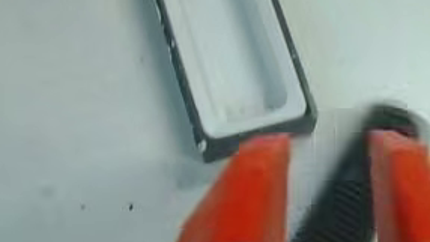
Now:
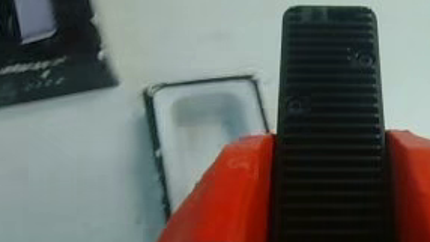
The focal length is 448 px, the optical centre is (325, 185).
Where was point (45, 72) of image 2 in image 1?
out of view
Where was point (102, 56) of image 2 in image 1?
out of view
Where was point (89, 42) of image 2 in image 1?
out of view
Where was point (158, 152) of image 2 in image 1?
out of view
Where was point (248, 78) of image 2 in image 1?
out of view
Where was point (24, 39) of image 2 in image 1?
out of view
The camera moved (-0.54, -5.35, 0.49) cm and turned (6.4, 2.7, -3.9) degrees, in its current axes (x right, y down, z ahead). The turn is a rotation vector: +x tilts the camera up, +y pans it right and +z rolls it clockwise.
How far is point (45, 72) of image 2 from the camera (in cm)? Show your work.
Match in image 1: out of view, so can't triangulate
Estimated depth ≈ 18.3 cm
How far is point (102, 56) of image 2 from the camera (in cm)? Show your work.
Match in image 1: out of view, so can't triangulate
Estimated depth ≈ 18.8 cm
